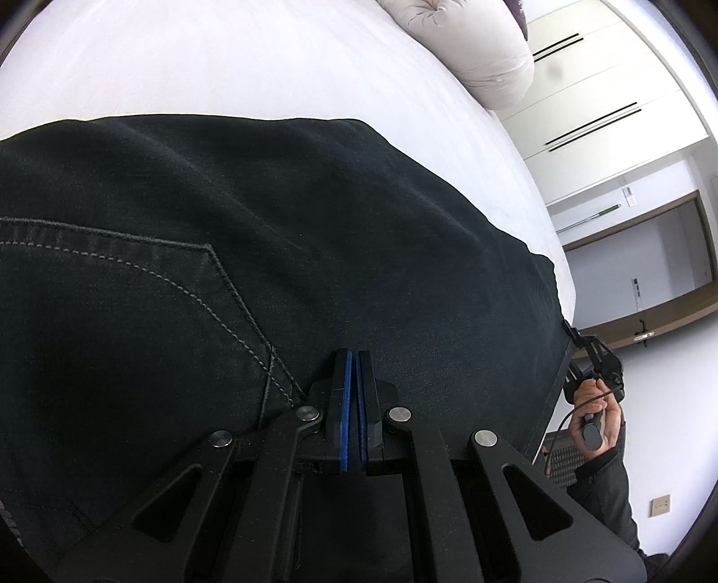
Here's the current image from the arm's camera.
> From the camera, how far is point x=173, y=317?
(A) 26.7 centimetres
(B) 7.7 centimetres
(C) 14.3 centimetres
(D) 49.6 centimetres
B
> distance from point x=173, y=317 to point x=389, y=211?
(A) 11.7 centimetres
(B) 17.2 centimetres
A
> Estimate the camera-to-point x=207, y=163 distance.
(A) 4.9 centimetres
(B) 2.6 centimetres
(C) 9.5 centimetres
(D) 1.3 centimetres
C
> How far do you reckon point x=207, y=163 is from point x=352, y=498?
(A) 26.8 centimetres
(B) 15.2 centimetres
B
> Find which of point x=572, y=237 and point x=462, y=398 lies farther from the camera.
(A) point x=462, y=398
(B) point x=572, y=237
B
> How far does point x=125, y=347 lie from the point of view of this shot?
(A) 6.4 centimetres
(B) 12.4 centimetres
A
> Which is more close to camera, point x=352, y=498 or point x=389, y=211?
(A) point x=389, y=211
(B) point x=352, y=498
B
